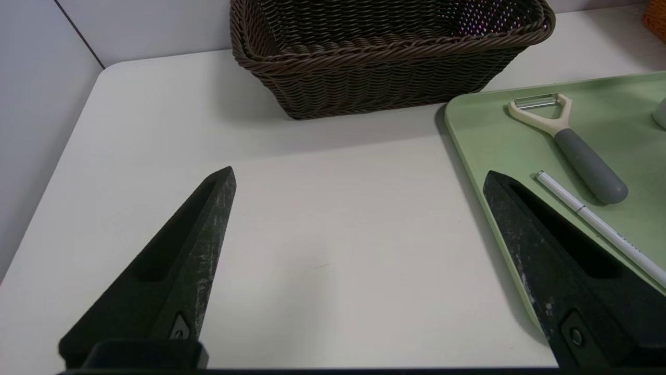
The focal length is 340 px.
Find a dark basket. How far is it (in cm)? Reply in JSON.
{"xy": [389, 51], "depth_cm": 28.5}
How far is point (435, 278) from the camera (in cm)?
27.0
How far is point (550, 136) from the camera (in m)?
0.35
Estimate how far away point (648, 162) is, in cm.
32.1
